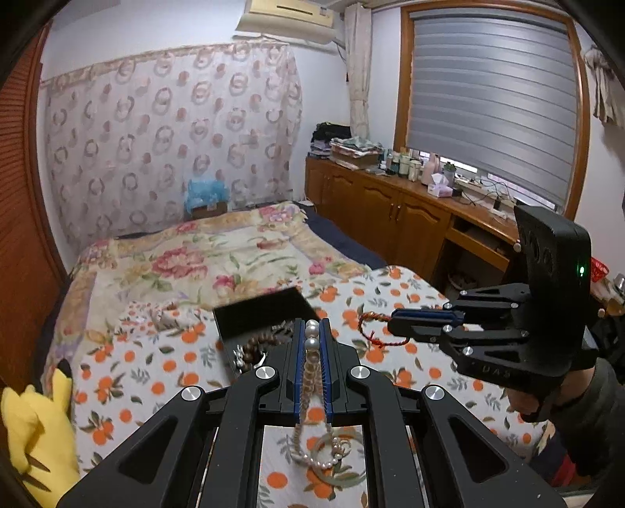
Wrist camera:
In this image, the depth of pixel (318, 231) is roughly 1.31 m.
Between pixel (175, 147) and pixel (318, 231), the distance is 1.37 m.
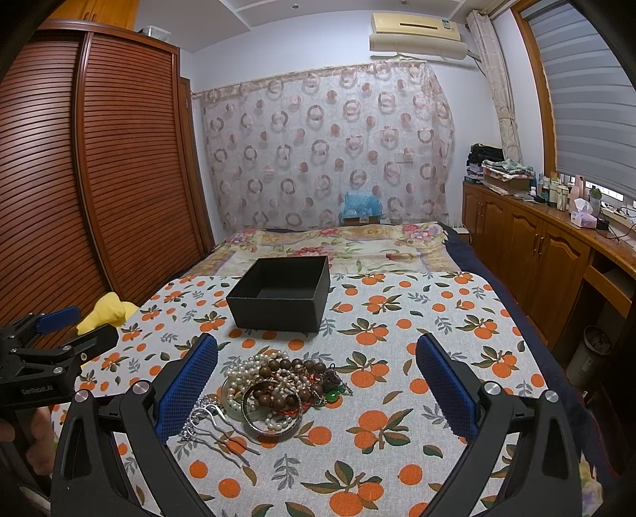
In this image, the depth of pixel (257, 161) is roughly 2.06 m.
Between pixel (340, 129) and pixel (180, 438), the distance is 2.20 m.
